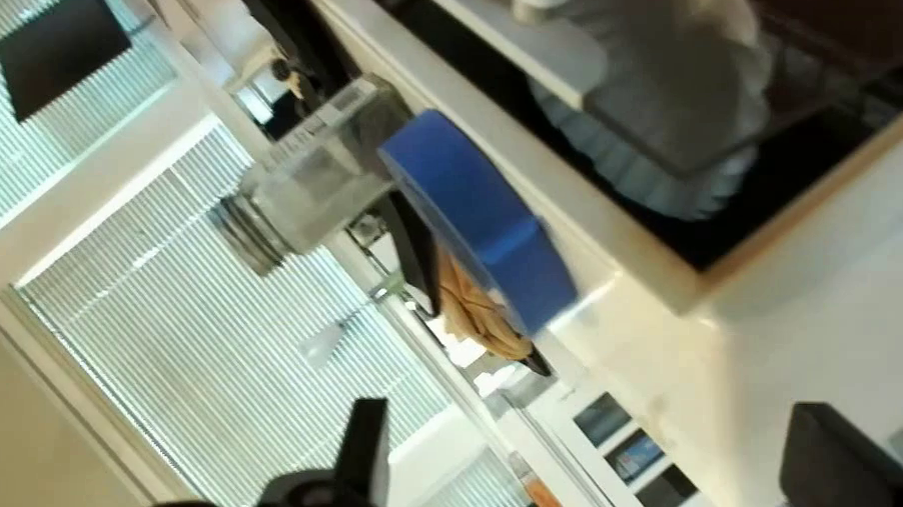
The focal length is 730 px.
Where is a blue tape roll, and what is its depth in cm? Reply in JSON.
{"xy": [485, 226], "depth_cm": 26.7}
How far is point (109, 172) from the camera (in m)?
2.31
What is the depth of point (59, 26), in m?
2.07
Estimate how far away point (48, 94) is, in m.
1.89
